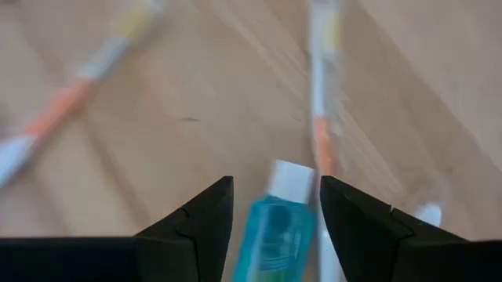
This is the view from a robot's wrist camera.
Query: With x counting up from the image's left edge, would assigning the toothbrush located at column 21, row 145's x to the white cap located at column 290, row 185 by mistake give an x that is too large or too small?
1) too large
2) too small
Result: 2
Query: Turn the photo upside down with a half-turn. Is the white cap located at column 290, row 185 then to the left or right of the toothbrush located at column 21, row 145?
1) right
2) left
Result: 2
